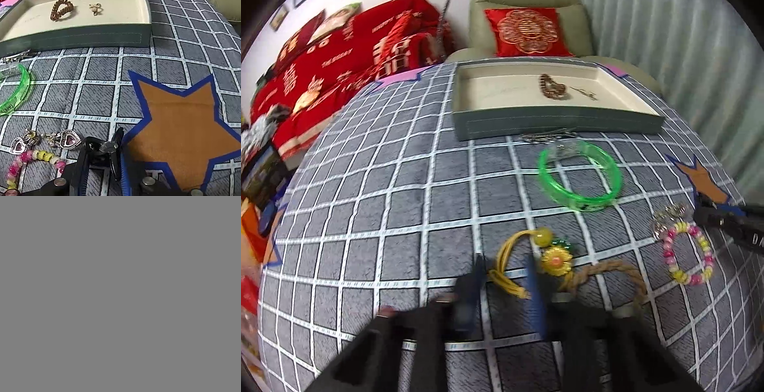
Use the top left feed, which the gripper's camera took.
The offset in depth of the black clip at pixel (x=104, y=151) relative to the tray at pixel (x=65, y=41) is -3 inches.
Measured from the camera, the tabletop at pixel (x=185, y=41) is 8 inches away.
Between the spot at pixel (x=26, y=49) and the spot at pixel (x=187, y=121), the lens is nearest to the spot at pixel (x=187, y=121).
